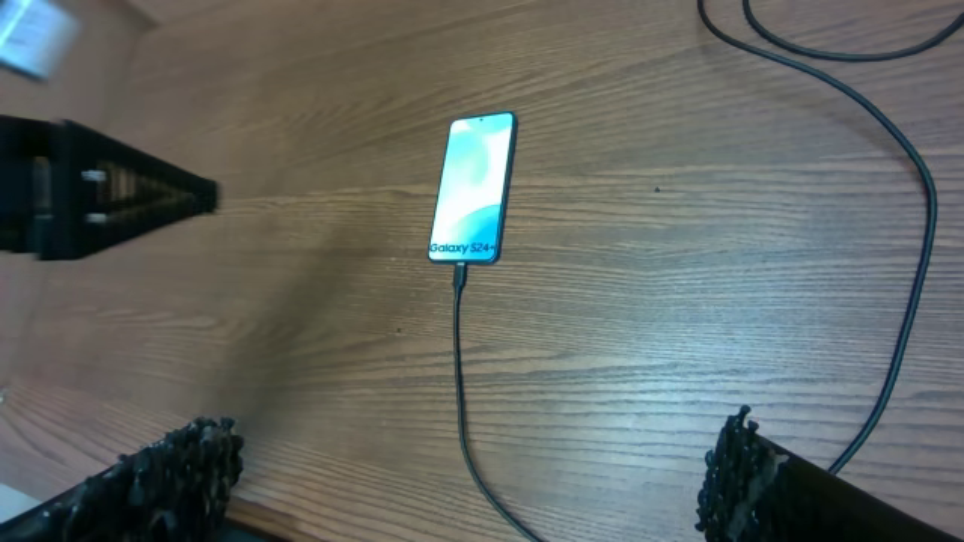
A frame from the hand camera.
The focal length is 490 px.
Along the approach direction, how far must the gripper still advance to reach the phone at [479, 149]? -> Roughly 0.427 metres.
